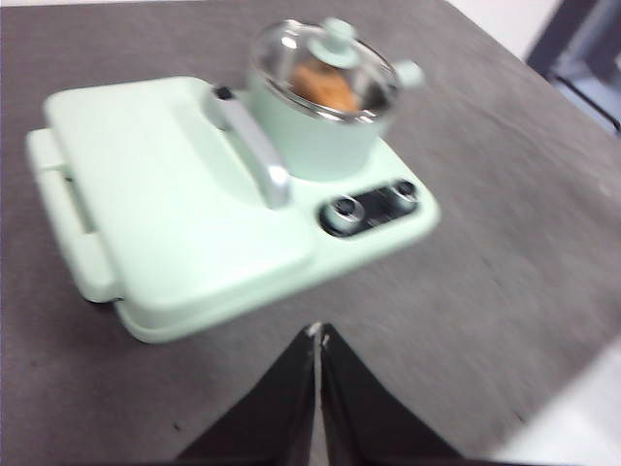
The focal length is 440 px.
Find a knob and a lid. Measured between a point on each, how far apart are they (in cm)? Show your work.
Knob: at (343, 214), depth ~ 42.9 cm
Lid: at (315, 65), depth ~ 44.2 cm
Gap in the image plane ~ 15.2 cm
Depth gap = 44.2 - 42.9 = 1.3 cm
Total distance = sqrt(gap in the image plane**2 + depth gap**2) = sqrt(15.2**2 + 1.3**2) = 15.3 cm
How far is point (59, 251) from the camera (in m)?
0.408
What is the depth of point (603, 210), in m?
0.681
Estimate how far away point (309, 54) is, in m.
0.460
